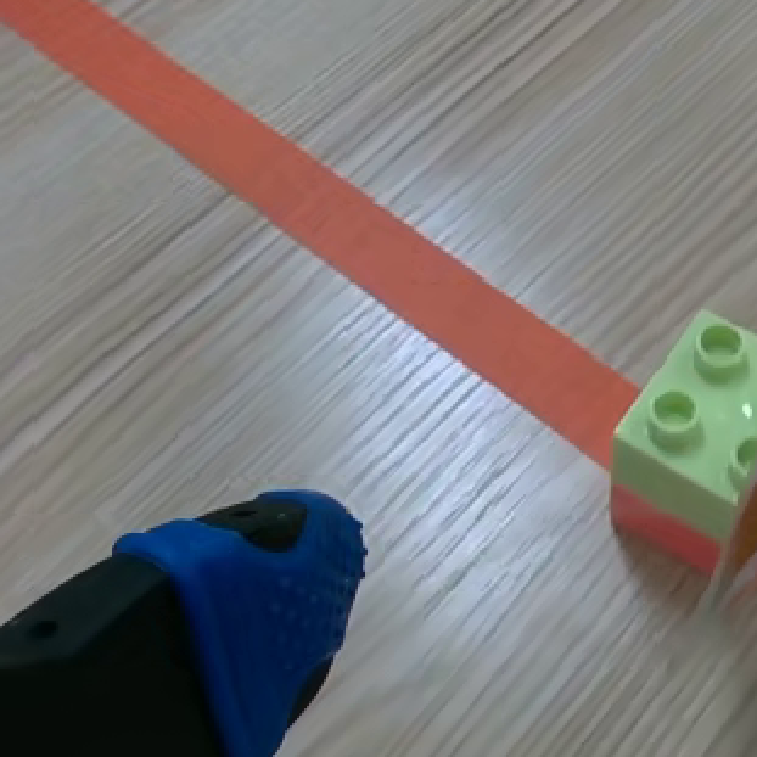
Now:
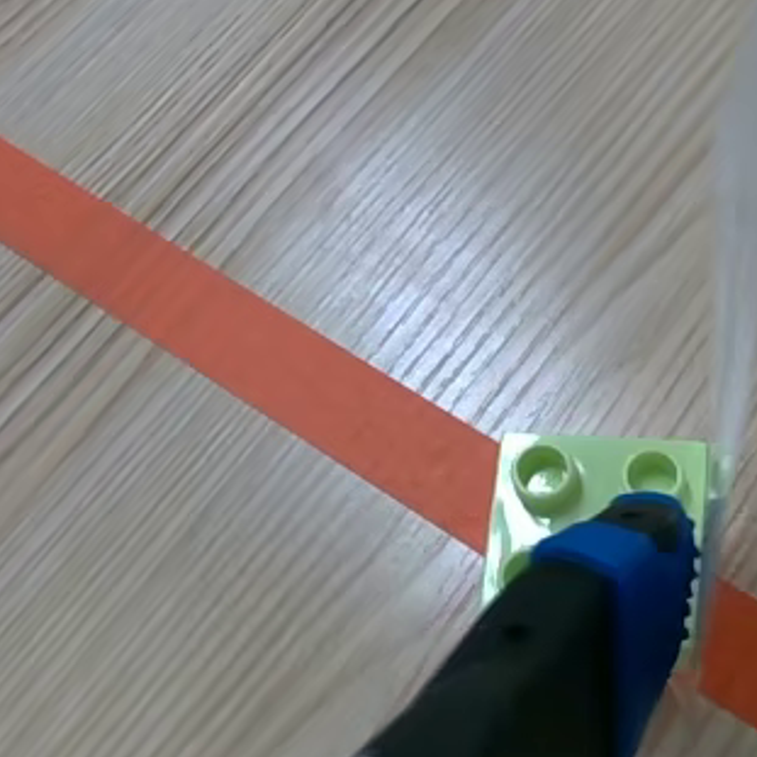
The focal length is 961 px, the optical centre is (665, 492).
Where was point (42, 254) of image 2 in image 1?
[229, 177]
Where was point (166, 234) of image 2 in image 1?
[341, 173]
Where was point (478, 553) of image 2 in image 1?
[604, 469]
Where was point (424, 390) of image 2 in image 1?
[565, 329]
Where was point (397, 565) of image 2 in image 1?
[532, 473]
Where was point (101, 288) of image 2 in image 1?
[280, 211]
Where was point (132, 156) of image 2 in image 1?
[313, 105]
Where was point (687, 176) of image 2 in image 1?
out of view
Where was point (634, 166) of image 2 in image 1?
out of view
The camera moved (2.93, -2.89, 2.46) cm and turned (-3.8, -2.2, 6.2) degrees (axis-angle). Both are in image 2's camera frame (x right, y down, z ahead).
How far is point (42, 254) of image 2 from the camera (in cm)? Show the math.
Same point in image 1: (229, 177)
Lens distortion: too large to triangulate
Depth by eye ≈ 20.7 cm
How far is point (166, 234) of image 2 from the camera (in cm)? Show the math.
Same point in image 1: (341, 173)
Lens distortion: small
With the camera's turn undone = (341, 173) rotated by (3.8, 2.2, -6.2) degrees = (338, 141)
Parallax in x = 338 - 166 = 172 px
Pixels from centre = 338 - 665 = -327 px
Depth = (focal length · move right - pixels from centre · move ahead) / parallax = (961 · 2.93 - (-327) · 2.46) / 172 = (2815.73 - (-804.42)) / 172 = 3620.15 / 172 = 21.0 cm
